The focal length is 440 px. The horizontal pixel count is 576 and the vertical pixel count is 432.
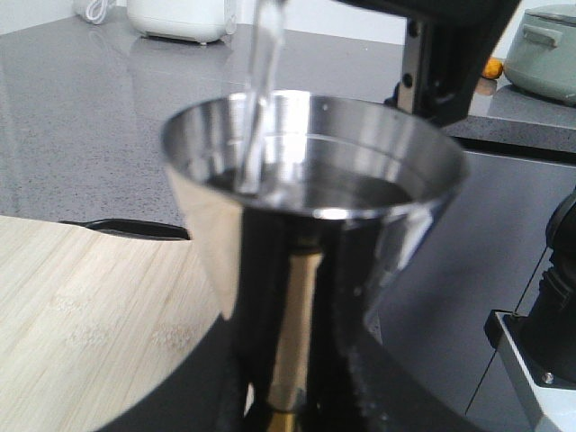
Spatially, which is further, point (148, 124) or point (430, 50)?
point (148, 124)

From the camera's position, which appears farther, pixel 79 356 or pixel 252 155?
pixel 79 356

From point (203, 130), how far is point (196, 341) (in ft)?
0.467

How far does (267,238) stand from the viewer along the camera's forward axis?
0.066m

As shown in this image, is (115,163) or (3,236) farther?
(115,163)

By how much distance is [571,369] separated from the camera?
369mm

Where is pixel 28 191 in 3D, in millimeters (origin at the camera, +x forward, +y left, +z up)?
(366, 212, 6)

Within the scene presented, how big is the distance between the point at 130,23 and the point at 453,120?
1.056 m

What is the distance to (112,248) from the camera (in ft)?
0.928

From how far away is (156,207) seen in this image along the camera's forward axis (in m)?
0.366

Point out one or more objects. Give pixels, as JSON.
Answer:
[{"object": "thin clear stream", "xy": [257, 98]}]

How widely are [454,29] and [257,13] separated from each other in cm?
5.5

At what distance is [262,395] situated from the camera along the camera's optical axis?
0.232 ft

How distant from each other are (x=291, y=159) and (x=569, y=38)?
81.8 centimetres

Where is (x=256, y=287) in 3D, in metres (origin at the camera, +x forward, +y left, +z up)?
(0.072, 0.005, -0.015)

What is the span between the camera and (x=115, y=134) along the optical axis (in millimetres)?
483

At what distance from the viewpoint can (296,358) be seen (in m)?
0.077

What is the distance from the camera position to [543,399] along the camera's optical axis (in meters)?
0.357
